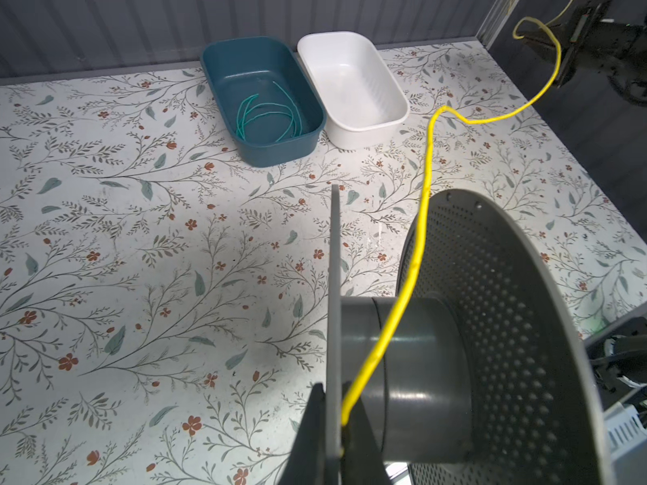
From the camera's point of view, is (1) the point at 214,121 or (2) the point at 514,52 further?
(2) the point at 514,52

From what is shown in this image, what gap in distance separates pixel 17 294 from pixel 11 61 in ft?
1.36

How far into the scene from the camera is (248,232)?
43.0 centimetres

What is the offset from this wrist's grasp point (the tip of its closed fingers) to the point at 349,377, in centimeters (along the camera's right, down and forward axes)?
(0.8, -0.1, 1.4)

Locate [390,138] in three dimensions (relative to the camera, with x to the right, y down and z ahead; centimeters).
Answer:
(13.2, -19.1, 53.0)

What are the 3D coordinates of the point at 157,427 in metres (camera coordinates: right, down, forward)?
(-0.189, 0.199, 0.318)

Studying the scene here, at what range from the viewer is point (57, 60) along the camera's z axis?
513 mm

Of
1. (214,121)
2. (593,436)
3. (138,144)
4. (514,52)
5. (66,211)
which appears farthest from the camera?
(514,52)

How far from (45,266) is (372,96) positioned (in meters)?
0.61

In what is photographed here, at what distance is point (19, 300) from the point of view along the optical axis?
0.35 m

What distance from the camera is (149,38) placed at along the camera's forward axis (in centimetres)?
53.2

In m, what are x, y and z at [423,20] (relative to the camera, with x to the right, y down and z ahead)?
(0.259, -0.537, 0.696)

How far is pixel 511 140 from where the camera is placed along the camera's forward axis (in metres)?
0.60

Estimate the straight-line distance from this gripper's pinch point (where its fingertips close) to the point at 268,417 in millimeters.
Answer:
293

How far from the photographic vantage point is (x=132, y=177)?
44.0 cm

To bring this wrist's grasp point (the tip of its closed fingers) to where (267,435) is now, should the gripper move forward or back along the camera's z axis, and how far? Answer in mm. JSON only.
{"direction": "forward", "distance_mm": 234}

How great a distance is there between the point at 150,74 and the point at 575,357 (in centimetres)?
68.9

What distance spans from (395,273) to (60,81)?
657 mm

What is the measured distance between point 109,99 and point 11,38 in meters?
0.16

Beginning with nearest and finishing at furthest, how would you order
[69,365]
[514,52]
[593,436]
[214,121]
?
[593,436], [69,365], [214,121], [514,52]

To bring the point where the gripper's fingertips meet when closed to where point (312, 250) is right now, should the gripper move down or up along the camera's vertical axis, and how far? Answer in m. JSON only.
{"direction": "up", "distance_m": 0.038}

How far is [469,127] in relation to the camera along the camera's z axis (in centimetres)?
60.0

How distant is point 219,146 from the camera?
48.6 cm

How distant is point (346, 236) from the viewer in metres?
0.45

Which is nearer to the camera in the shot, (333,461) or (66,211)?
(333,461)

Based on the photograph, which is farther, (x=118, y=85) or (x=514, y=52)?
(x=514, y=52)

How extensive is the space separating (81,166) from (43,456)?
0.36 metres
